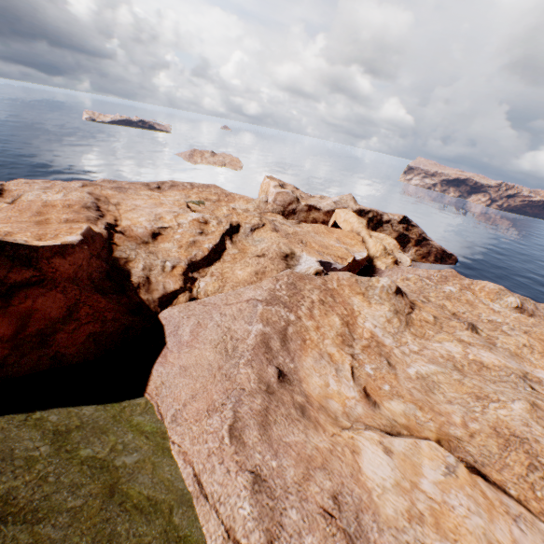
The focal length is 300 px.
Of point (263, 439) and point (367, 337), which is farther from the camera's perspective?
point (367, 337)

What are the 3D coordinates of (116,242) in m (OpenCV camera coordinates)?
(-16.38, -3.11, 31.02)

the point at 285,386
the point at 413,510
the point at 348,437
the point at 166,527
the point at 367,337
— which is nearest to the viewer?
the point at 166,527

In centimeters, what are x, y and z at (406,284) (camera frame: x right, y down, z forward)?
(1900, 176, 4269)

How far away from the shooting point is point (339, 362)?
74.7ft

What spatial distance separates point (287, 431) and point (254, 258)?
22.6 m

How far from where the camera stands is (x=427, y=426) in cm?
1934

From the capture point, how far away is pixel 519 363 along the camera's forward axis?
89.1 ft

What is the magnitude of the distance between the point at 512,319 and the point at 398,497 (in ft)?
99.8

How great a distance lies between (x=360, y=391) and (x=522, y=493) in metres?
9.25

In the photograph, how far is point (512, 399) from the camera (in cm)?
2071

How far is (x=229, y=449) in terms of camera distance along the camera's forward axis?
14.6 meters

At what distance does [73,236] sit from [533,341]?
41.2 metres

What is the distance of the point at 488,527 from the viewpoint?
13960mm

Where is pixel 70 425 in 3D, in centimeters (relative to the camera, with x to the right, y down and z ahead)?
(-971, 743, 1419)

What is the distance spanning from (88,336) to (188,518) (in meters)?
13.4

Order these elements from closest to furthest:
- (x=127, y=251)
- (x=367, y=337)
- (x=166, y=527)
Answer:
(x=166, y=527) < (x=367, y=337) < (x=127, y=251)

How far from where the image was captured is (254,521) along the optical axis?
1192cm

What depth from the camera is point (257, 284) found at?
29.3 metres

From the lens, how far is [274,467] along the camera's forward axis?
14.1 metres

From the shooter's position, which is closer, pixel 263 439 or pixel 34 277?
pixel 263 439

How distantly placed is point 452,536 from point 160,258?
30860 millimetres
